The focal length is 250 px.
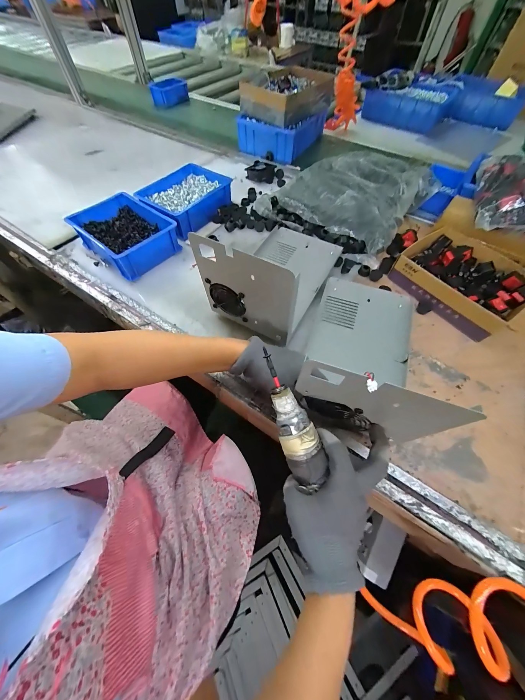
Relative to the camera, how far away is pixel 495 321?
15.75 inches

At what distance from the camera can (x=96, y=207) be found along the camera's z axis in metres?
0.541

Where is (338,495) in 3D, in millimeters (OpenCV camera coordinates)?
(77, 147, 249)

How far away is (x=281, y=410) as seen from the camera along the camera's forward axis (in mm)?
273

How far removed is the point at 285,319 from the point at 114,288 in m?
0.368

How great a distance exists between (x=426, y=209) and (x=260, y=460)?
76.8 centimetres

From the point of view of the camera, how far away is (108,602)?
7.56 inches

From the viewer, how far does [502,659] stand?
0.672 feet

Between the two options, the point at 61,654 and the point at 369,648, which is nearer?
the point at 61,654

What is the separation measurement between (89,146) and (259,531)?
4.215 ft

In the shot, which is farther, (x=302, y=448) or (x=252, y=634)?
(x=252, y=634)

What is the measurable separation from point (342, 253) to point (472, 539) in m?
0.501

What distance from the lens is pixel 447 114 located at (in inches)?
36.90

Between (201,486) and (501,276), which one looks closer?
(201,486)

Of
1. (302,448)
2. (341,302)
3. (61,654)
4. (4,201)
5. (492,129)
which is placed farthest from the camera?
(492,129)

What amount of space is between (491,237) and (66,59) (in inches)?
58.18

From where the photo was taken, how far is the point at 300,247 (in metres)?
0.533

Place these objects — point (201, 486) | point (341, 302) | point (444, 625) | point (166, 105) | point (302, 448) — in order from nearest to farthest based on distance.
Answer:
point (302, 448) < point (201, 486) < point (341, 302) < point (444, 625) < point (166, 105)

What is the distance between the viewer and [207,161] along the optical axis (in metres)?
0.796

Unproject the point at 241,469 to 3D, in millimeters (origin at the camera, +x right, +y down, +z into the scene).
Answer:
(-35, 194, 401)

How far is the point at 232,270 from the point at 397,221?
45.4 cm

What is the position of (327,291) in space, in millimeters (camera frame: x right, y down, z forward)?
(119, -108, 453)

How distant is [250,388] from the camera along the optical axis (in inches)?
15.15
